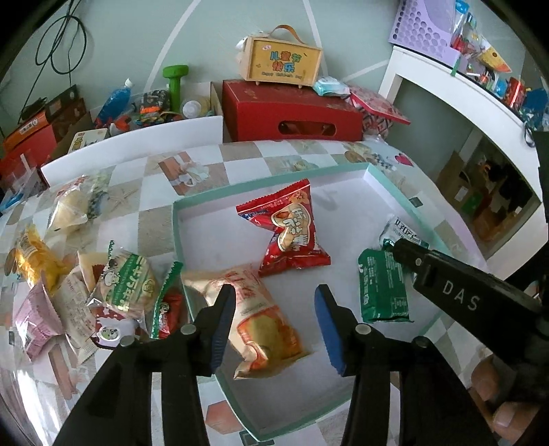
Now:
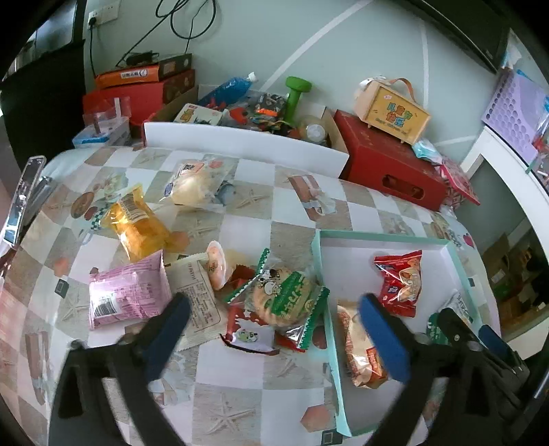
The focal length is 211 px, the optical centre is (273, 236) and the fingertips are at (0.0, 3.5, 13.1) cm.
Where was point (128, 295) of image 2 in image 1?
[29, 320]
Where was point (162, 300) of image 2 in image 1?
[50, 317]
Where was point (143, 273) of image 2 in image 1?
[32, 298]
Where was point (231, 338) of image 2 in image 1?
[98, 339]
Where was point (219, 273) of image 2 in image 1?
[84, 279]
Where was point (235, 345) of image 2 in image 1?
[103, 345]
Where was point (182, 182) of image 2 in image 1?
[56, 209]
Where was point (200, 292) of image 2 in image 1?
[78, 302]
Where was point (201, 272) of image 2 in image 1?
[77, 283]
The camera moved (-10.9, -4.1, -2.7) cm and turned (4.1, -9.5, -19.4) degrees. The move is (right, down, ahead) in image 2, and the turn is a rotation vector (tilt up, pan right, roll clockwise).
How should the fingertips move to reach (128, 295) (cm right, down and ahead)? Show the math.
Same point in image 1: (29, 320)
Lens distortion: too large to triangulate
Depth by eye: about 13.9 cm
Right of the camera: about -12.0 cm
Down from the camera: about 4.9 cm
Offset = (right, down, depth) - fingertips = (-12.0, 4.9, 13.9) - (0.0, 3.5, 13.1) = (-12.0, 1.4, 0.8) cm
Between the fingers? no
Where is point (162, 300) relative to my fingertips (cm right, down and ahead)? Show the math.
Same point in image 1: (50, 317)
Lens distortion: too large to triangulate
Depth by eye: about 15.0 cm
Right of the camera: about -9.1 cm
Down from the camera: about 5.3 cm
Offset = (right, down, depth) - fingertips = (-9.1, 5.3, 15.0) - (0.0, 3.5, 13.1) = (-9.1, 1.8, 1.9) cm
Between the fingers? no
